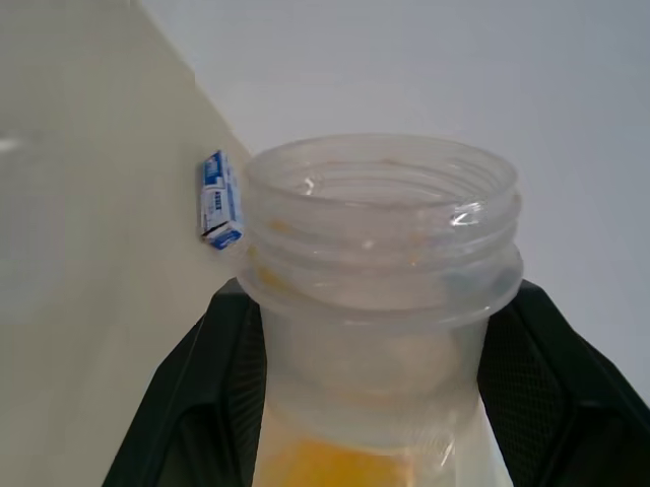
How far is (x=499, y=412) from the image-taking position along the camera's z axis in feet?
0.24

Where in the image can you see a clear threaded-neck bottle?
(379, 303)

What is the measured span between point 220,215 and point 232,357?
400mm

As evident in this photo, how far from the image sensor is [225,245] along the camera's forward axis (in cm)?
45.8

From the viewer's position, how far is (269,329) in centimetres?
7.4

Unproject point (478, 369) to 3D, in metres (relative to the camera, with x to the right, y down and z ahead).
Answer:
(0.033, 0.026, 0.081)

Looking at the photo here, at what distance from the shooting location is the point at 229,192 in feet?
1.60

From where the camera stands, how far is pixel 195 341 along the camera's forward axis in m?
0.07

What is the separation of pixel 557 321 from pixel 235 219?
1.355 feet

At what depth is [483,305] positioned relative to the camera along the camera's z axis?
2.82 inches

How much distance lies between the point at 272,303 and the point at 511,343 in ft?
0.14

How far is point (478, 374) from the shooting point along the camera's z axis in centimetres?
8.2

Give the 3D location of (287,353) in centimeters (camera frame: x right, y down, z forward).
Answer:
(-0.6, 2.1, 7.5)

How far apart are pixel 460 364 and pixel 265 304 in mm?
39

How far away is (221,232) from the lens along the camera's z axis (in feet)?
1.45
